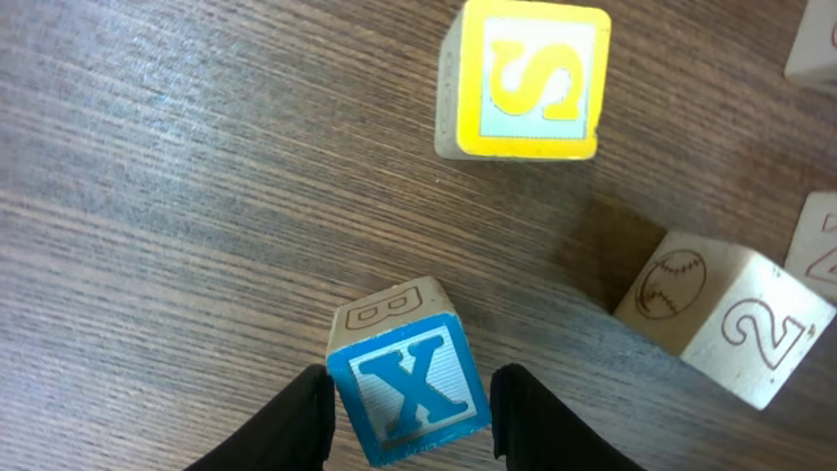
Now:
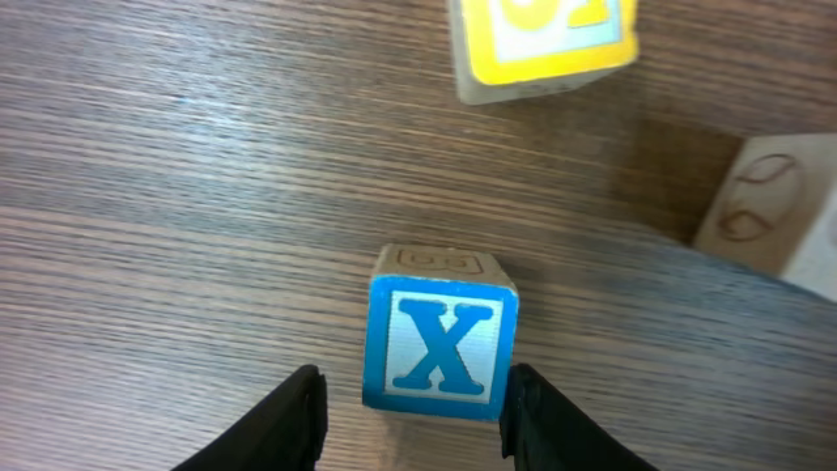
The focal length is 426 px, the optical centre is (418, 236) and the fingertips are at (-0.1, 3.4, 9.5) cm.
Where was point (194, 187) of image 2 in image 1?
[155, 185]
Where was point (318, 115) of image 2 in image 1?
[298, 139]
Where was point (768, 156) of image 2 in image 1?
[683, 250]
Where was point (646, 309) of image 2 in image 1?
[567, 365]
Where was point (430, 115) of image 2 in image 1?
[405, 160]
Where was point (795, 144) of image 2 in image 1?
[704, 245]
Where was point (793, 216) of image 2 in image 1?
[694, 306]
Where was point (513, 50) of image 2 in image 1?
[495, 128]
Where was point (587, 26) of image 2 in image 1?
[559, 121]
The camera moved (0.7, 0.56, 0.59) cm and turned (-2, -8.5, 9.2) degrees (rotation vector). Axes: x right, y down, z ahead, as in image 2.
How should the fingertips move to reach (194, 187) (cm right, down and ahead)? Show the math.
In image 1: (155, 185)
Lens distortion: small
Without the rotation = (155, 185) rotated by (2, 8.5, -9.2) degrees = (229, 209)
Parallax in x = 229 - 194 = 35 px
Pixels from centre = 229 - 418 = -189 px
Depth = (focal length * move right - pixels from centre * move ahead) / parallax = (426 * 0.7 - (-189) * 0.59) / 35 = (298.2 - (-111.51)) / 35 = 409.71 / 35 = 11.7 cm
Right of the camera = (x - centre x) * depth / focal length = (194 - 418) * 11.7 / 426 = -6.2 cm
Down from the camera = (y - centre y) * depth / focal length = (187 - 236) * 11.7 / 426 = -1.3 cm
Offset = (right, down, depth) - fingertips = (-6.2, -1.3, 11.7) - (-0.1, 3.4, 9.5) = (-6.1, -4.7, 2.2) cm
Would closing now pinch that exact spot? no
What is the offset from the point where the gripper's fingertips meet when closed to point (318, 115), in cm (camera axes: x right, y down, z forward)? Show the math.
In image 1: (298, 139)
Lens distortion: small
Without the rotation = (298, 139) rotated by (2, 8.5, -9.2) degrees = (348, 142)
Parallax in x = 348 - 318 = 30 px
Pixels from centre = 348 - 418 = -70 px
Depth = (focal length * move right - pixels from centre * move ahead) / parallax = (426 * 0.7 - (-70) * 0.59) / 30 = (298.2 - (-41.3)) / 30 = 339.5 / 30 = 11.3 cm
Right of the camera = (x - centre x) * depth / focal length = (318 - 418) * 11.3 / 426 = -2.7 cm
Down from the camera = (y - centre y) * depth / focal length = (115 - 236) * 11.3 / 426 = -3.2 cm
Offset = (right, down, depth) - fingertips = (-2.7, -3.2, 11.3) - (-0.1, 3.4, 9.5) = (-2.6, -6.6, 1.8) cm
Would closing now pinch that exact spot? no
